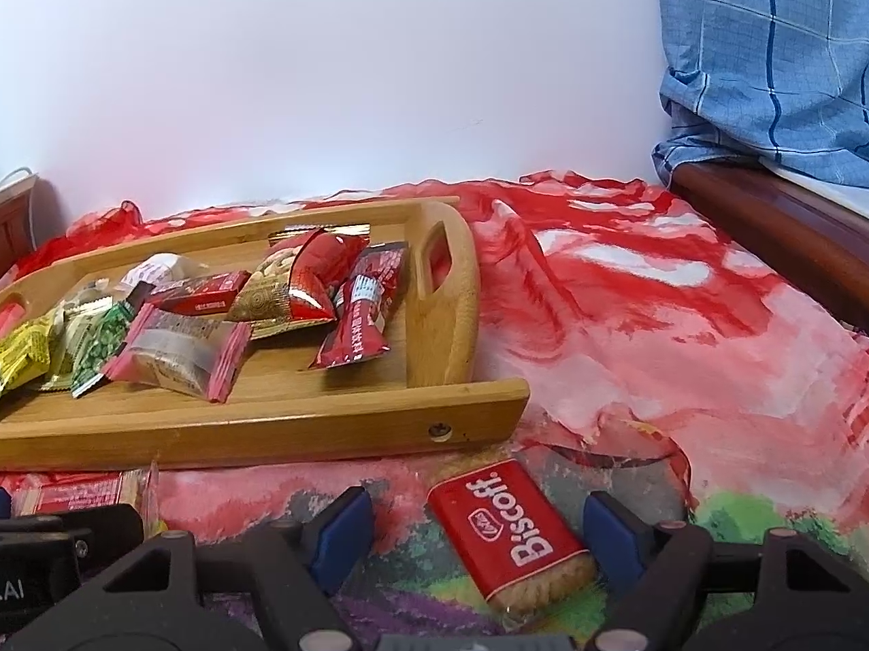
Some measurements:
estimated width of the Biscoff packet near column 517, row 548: 3.3 centimetres
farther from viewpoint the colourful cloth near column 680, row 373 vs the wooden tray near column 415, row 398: the colourful cloth
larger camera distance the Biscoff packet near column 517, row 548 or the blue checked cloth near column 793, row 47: the blue checked cloth
